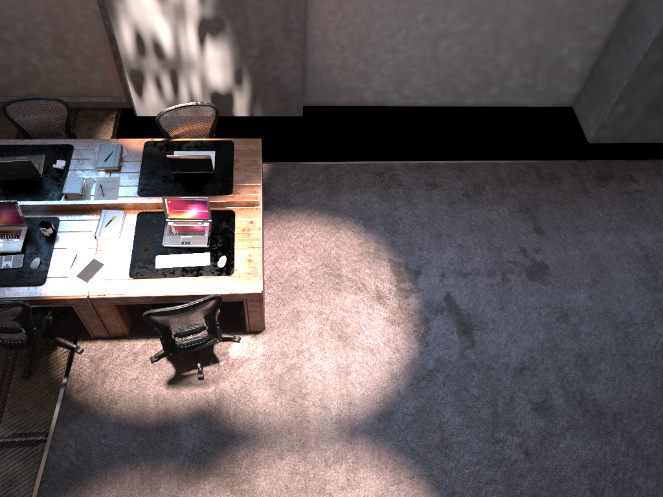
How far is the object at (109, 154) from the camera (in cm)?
534.1
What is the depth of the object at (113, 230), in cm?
488.7
